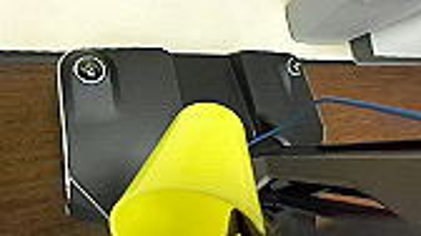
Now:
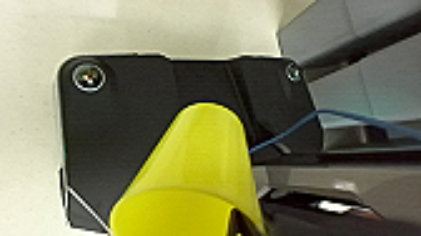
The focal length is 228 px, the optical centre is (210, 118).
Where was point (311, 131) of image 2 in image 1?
[311, 124]
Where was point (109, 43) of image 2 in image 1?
[108, 36]
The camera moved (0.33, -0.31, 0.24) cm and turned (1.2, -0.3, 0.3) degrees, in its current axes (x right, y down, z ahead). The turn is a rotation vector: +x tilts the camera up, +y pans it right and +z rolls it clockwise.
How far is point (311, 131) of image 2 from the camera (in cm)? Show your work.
In image 1: (311, 124)
Lens distortion: small
Without the rotation = (311, 124) rotated by (-1.2, 0.3, -0.3) degrees = (313, 128)
Disparity in y = 128 − 131 = -3 px, too small to triangulate
Depth by eye ≈ 64.5 cm
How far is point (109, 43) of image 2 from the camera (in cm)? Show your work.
In image 1: (108, 36)
Lens distortion: small
Without the rotation = (108, 36) rotated by (-1.2, 0.3, -0.3) degrees = (110, 42)
Disparity in x = 110 − 109 = 1 px, too small to triangulate
Depth by eye ≈ 69.6 cm
